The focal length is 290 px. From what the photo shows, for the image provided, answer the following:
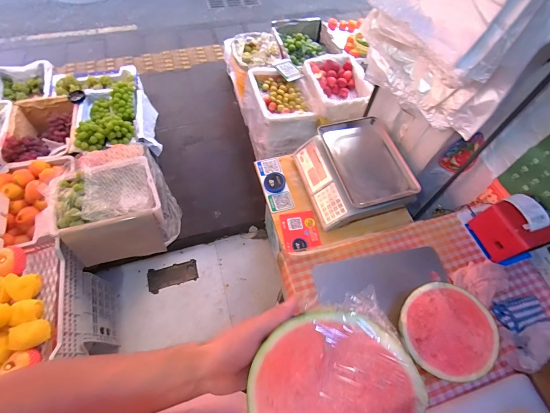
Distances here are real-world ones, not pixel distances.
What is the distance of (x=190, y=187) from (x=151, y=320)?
76.1 centimetres

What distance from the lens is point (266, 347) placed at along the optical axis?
0.985 ft

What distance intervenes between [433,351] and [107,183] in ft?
4.000

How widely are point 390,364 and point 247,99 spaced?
5.130ft

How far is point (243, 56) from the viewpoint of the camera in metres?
1.700

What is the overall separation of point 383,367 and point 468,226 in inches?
26.57

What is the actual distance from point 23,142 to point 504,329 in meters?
2.043

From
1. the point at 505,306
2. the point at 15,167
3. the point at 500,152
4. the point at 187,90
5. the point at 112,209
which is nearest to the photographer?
the point at 505,306

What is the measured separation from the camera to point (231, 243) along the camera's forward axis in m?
1.609

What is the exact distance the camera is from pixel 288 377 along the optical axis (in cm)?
29.4

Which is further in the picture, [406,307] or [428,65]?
[428,65]

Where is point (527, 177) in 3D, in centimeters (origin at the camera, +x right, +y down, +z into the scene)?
(64.5, -7.5, 73.3)

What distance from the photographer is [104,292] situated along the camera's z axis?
1355 millimetres

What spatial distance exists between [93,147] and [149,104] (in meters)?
0.501

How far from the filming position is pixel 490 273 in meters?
0.705

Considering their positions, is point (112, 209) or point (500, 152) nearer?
point (500, 152)

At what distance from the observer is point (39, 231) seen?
47.83 inches

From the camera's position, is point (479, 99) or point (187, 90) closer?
point (479, 99)

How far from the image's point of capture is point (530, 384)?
0.596m

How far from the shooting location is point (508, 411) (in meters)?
0.572

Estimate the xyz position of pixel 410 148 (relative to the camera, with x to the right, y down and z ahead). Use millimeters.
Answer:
(456, -195, 965)

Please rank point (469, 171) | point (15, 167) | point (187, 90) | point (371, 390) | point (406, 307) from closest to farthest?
point (371, 390) < point (406, 307) < point (469, 171) < point (15, 167) < point (187, 90)

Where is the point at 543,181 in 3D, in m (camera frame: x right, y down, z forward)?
(0.658, -0.061, 0.704)
